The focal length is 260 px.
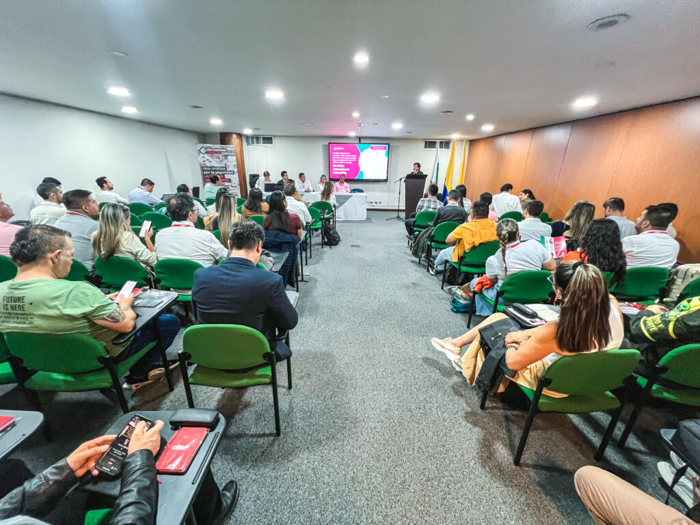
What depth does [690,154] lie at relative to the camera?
339cm

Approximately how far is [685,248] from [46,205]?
26.8 feet

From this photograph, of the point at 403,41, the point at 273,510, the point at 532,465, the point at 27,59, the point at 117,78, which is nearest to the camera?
the point at 273,510

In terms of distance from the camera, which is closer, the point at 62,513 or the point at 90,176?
the point at 62,513

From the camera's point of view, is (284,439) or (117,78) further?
(117,78)

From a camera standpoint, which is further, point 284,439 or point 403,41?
point 403,41

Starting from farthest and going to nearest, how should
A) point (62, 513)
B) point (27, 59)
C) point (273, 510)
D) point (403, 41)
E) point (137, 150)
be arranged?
point (137, 150) → point (27, 59) → point (403, 41) → point (273, 510) → point (62, 513)

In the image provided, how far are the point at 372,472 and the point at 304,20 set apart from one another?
299cm

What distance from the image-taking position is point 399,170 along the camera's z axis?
10.1m

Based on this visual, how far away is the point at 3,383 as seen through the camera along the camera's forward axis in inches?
58.2

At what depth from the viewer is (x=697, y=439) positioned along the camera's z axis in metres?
1.05

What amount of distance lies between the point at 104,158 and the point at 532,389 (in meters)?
8.65

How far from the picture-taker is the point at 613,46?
2053 millimetres

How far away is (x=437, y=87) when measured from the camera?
345 centimetres

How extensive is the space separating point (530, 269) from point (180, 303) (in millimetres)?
3949

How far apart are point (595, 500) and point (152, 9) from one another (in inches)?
140

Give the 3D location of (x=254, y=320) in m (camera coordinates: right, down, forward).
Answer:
(-0.56, 0.34, 1.52)

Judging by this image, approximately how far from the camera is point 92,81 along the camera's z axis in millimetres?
3455

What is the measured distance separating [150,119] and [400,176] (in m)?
7.88

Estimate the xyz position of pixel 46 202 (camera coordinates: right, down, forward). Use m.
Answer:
(-3.74, -0.75, 3.22)

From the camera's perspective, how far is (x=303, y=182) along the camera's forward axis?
8.30m

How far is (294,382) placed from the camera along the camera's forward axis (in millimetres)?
2146

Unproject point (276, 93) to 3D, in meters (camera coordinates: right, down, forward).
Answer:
(-1.10, -2.52, 3.89)
